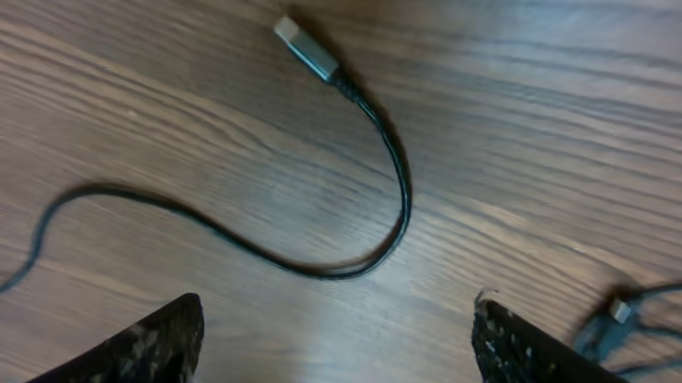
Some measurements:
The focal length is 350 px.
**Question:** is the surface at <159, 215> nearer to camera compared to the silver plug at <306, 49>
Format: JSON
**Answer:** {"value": false}

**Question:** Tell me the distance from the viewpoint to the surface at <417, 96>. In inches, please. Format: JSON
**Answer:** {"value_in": 6}

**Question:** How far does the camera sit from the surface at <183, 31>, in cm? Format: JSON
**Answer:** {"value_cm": 15}

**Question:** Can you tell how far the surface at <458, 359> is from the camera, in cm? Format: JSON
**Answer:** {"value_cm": 22}

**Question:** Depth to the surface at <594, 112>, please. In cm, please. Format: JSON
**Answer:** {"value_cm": 14}

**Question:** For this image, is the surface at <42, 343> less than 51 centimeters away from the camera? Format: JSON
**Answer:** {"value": true}

